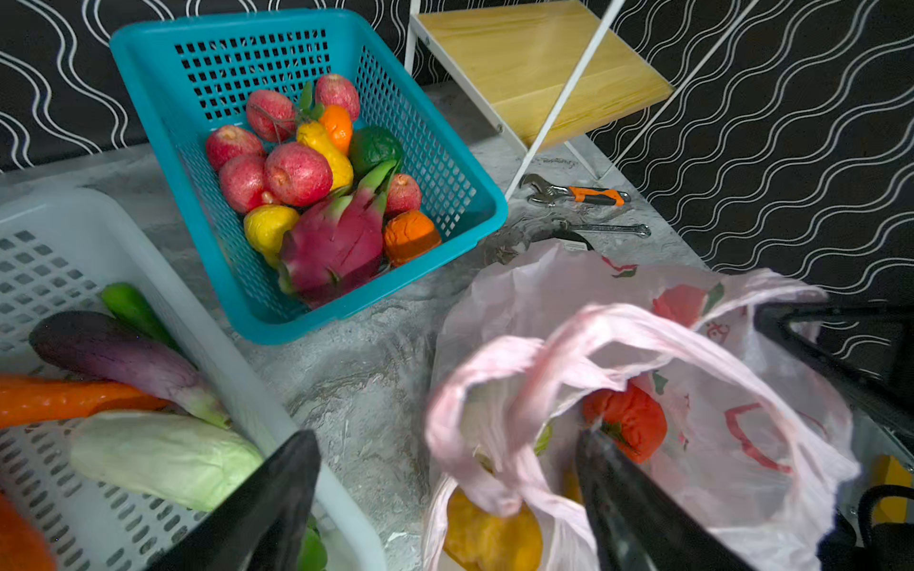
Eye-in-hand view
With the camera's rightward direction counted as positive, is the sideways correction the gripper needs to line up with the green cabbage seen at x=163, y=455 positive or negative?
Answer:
Negative
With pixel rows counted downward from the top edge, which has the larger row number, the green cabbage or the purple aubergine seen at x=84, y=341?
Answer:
The green cabbage
